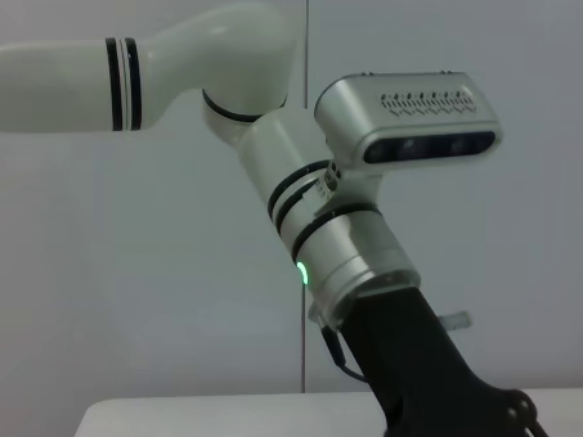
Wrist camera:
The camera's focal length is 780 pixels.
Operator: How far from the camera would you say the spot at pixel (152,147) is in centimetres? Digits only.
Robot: 75.5
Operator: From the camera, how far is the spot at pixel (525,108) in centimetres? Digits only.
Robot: 78.5
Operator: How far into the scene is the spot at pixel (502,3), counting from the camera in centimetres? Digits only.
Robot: 76.2
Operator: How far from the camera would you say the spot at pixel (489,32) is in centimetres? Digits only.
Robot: 76.6
